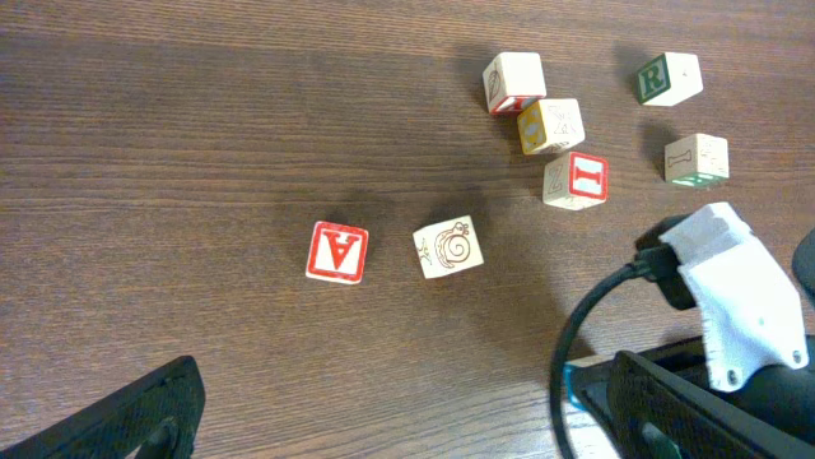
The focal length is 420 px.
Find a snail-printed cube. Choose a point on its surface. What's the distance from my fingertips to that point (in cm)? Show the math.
Where the fingertips would meet: pixel (403, 377), depth: about 9.5 cm
Snail-printed cube: pixel (446, 241), depth: about 24.4 cm
Ahead = object depth - fingertip depth = 24.4 - 9.5 = 14.9 cm
Right of the fingertips: about 2.3 cm
Down from the fingertips: about -2.7 cm
Distance = sqrt(ahead^2 + right^2 + down^2) = sqrt(14.9^2 + 2.3^2 + (-2.7)^2) = 15.3 cm
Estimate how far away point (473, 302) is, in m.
0.275
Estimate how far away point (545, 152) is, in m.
0.301
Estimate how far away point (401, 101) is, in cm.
28.5
